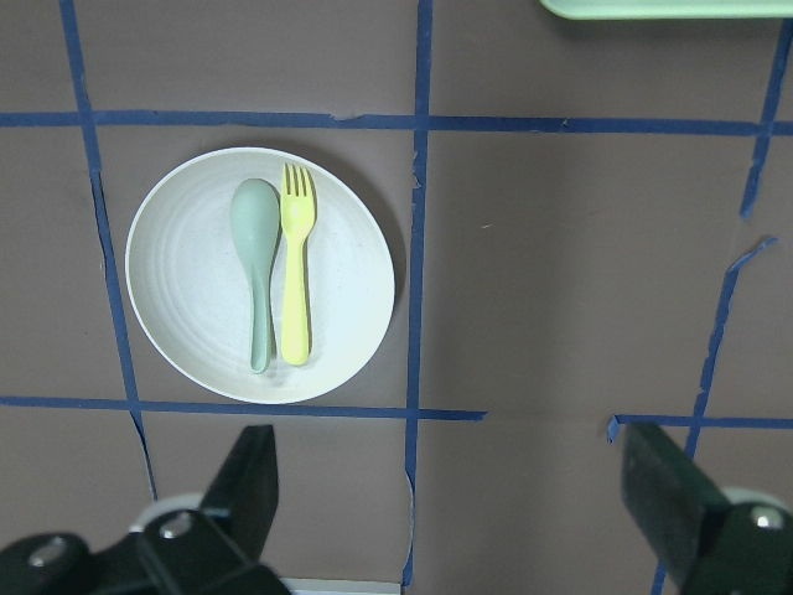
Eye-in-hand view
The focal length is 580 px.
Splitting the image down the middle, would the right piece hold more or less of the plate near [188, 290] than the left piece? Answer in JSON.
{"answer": "less"}
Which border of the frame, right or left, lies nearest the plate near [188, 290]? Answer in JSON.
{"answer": "left"}
